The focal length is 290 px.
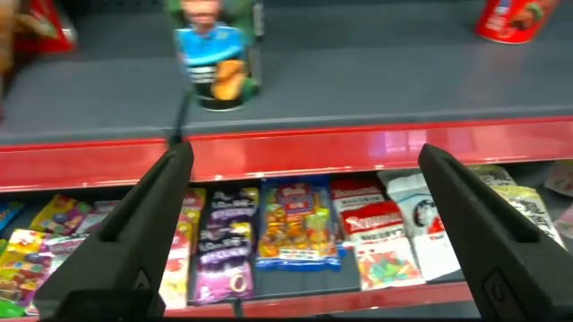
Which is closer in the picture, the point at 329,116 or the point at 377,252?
the point at 329,116

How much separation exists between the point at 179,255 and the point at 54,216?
325 millimetres

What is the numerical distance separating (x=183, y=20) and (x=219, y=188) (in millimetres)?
524

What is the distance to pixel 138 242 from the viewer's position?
0.079 metres

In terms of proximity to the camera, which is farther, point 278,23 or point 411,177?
point 411,177

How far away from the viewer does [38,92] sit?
0.300 meters

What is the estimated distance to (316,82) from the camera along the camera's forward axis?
0.298 m

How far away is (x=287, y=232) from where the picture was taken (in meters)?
0.610

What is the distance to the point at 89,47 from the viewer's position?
365 millimetres

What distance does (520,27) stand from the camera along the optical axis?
13.75 inches

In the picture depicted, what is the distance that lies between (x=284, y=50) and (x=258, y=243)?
15.91 inches

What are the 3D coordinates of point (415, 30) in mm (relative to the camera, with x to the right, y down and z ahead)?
(175, -185, 393)

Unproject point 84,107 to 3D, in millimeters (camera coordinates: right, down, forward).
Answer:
(-191, -57, 277)

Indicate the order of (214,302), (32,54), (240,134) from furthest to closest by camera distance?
(214,302)
(32,54)
(240,134)

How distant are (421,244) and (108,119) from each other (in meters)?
0.589

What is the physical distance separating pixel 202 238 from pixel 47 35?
0.428 meters

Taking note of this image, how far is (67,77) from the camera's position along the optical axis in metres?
0.318

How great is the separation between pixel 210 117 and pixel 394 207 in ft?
1.647

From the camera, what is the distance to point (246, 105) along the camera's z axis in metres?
0.268

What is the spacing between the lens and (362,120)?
0.835 feet

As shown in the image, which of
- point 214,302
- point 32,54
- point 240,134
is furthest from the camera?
point 214,302

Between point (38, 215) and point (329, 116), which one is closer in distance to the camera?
point (329, 116)

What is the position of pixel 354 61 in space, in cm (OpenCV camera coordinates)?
(7.8, -12.1, 33.3)
